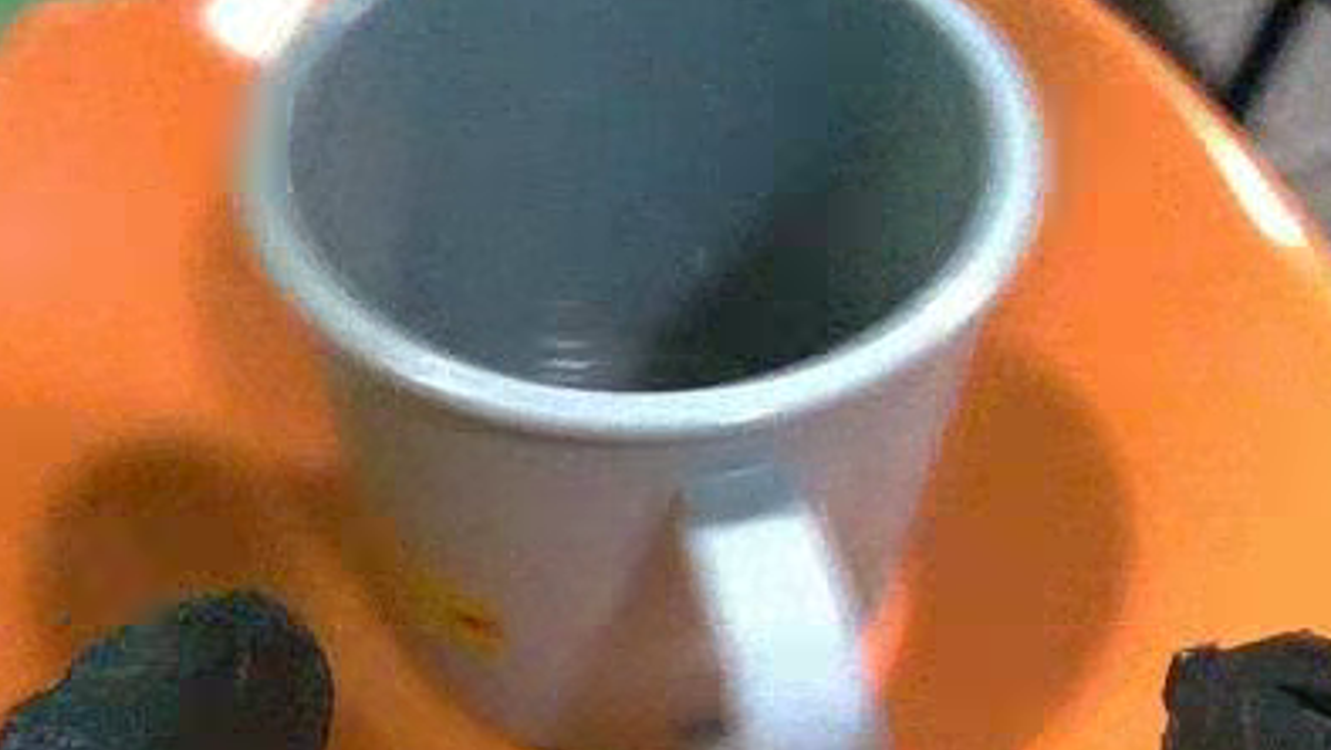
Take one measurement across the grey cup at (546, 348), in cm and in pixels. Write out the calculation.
Physical size ≈ 7.7 cm
Endpoints: (263, 274), (936, 452)
Apparent size = √((936 − 263)² + (452 − 274)²) = 696 px
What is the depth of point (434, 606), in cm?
17.4
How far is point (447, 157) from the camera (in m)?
0.178
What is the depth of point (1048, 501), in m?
0.191
